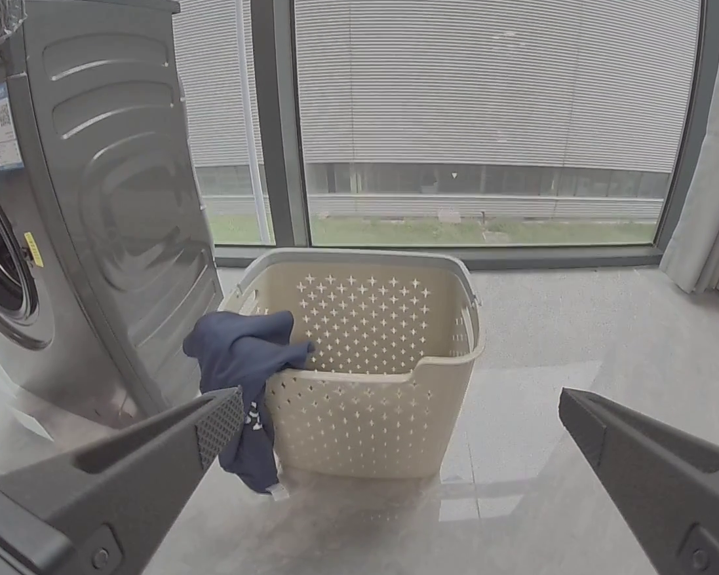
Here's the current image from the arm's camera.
[request] Give me the depth of pixel <672, 343>. Use a full sentence.
[reply] As far as I can tell, pixel <672, 343> is 0.776 meters from the camera.
[request] Give me the depth of pixel <320, 168>. Use a full sentence.
[reply] As far as I can tell, pixel <320, 168> is 1.081 meters from the camera.
[request] Give me the depth of pixel <613, 99>. Use a full sentence.
[reply] As far as I can tell, pixel <613, 99> is 0.829 meters from the camera.
[request] Give me the depth of pixel <675, 295>. Use a full sentence.
[reply] As far as I can tell, pixel <675, 295> is 0.942 meters from the camera.
[request] Give me the depth of pixel <664, 308>. Use a full sentence.
[reply] As far as I can tell, pixel <664, 308> is 0.902 meters from the camera.
[request] Give me the depth of pixel <605, 430>. Use a full sentence.
[reply] As far as I can tell, pixel <605, 430> is 0.074 meters from the camera.
